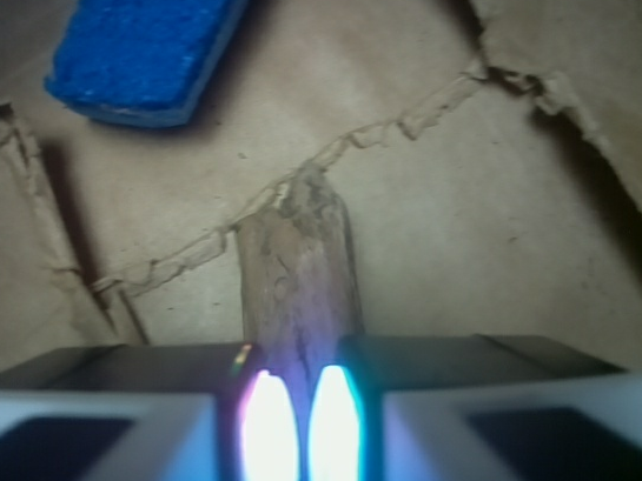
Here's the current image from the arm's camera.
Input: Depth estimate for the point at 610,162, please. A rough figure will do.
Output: 8 centimetres
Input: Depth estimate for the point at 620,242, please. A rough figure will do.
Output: 9 centimetres
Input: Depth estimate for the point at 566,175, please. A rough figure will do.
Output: 9 centimetres
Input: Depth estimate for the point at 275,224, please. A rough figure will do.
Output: 8 centimetres
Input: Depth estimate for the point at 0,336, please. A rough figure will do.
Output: 7 centimetres
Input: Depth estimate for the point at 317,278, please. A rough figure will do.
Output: 8 centimetres
